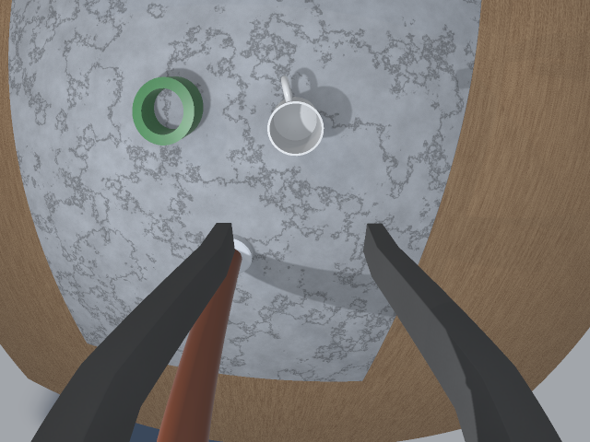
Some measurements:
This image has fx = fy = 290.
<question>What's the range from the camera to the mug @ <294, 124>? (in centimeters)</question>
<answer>about 45.4 cm</answer>
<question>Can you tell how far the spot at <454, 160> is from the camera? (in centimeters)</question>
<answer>about 134.9 cm</answer>
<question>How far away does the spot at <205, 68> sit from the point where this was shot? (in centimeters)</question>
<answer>about 40.9 cm</answer>
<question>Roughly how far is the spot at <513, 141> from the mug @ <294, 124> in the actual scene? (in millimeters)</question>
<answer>about 1533 mm</answer>
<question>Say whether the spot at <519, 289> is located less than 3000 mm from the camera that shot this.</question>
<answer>yes</answer>
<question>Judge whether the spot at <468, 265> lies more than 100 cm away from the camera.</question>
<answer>yes</answer>
